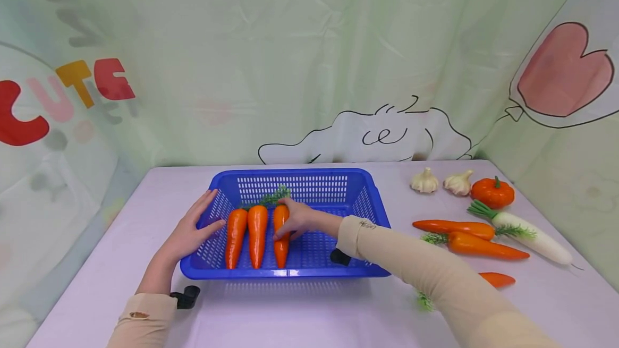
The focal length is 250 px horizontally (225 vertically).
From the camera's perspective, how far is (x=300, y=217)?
0.443 meters

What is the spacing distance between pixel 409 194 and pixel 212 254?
0.482 meters

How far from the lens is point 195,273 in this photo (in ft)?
1.286

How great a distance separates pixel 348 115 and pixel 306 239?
13.74 inches

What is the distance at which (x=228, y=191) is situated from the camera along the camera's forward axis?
0.568m

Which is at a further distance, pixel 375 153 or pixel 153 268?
pixel 375 153

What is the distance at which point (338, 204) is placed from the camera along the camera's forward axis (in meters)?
0.613

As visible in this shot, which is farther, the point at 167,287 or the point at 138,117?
the point at 138,117

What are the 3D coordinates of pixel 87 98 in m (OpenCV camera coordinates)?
(-0.464, -0.174, 0.514)

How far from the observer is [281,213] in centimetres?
53.8

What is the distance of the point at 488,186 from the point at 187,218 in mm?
655

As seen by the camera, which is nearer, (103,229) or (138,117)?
(103,229)

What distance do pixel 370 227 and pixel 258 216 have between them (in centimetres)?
27.1

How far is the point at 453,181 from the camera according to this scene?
638 mm

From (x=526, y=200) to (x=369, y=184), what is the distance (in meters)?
0.411

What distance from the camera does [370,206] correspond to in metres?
0.514

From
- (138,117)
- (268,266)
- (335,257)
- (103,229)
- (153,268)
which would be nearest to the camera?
(153,268)

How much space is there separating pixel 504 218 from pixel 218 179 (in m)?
0.611

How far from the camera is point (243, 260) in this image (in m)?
0.504

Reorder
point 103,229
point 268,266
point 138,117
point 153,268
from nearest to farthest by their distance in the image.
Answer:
point 153,268 → point 268,266 → point 103,229 → point 138,117

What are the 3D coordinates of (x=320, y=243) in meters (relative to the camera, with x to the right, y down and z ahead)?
(0.022, 0.162, 0.536)

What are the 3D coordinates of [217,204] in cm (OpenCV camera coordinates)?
(-19.3, 7.0, 52.6)

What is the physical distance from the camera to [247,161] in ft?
2.383
